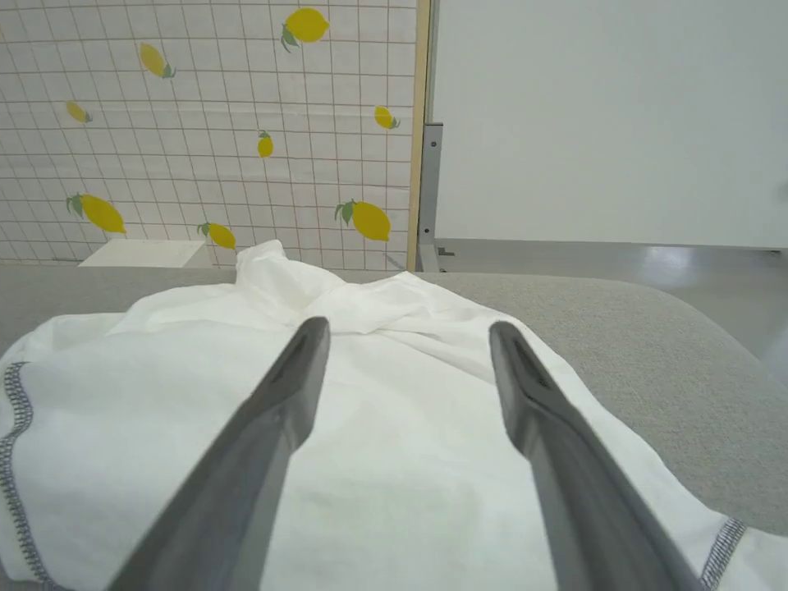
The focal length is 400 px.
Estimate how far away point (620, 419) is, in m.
0.255
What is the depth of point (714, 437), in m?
0.256
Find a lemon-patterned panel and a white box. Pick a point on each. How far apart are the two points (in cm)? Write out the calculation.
Lemon-patterned panel: at (116, 122), depth: about 77.3 cm
White box: at (144, 252), depth: about 87.5 cm
Gap in the image plane: about 24.4 cm
Depth gap = 87.5 - 77.3 = 10.2 cm
Distance = sqrt(gap in the image plane^2 + depth gap^2) = sqrt(24.4^2 + 10.2^2) = 26.4 cm
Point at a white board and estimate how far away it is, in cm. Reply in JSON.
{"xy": [650, 122], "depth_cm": 91.9}
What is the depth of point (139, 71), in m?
0.722
